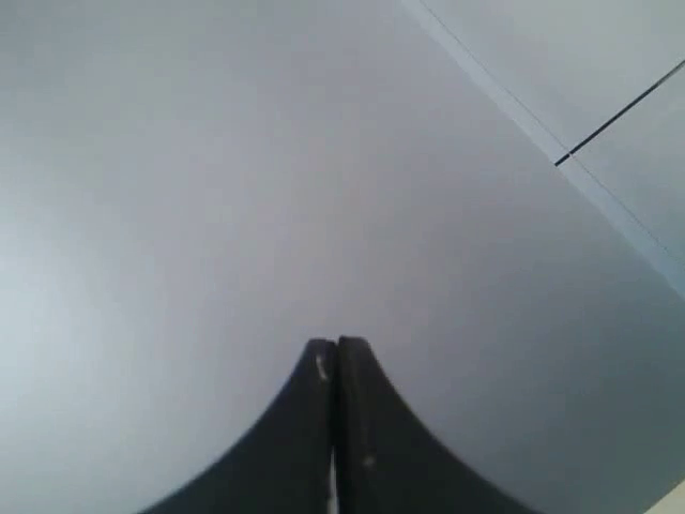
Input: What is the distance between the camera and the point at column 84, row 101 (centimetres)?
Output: 57.1 cm.
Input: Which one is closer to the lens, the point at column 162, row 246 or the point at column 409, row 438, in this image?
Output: The point at column 409, row 438.
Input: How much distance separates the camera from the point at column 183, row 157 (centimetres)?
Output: 56.3 cm.
